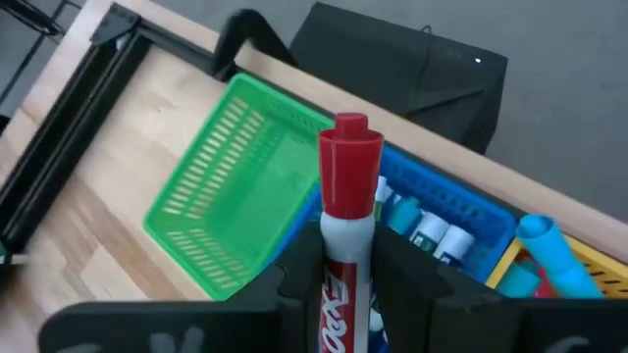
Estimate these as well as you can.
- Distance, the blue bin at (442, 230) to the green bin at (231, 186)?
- About 190 mm.
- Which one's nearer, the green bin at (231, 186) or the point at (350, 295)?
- The point at (350, 295).
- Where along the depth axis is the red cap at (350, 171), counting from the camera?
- About 84 mm.
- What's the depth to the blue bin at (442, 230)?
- About 219 mm.
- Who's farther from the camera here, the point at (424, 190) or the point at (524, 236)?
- The point at (424, 190).
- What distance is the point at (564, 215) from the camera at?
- About 211 mm.
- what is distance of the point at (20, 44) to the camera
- About 2056 mm.
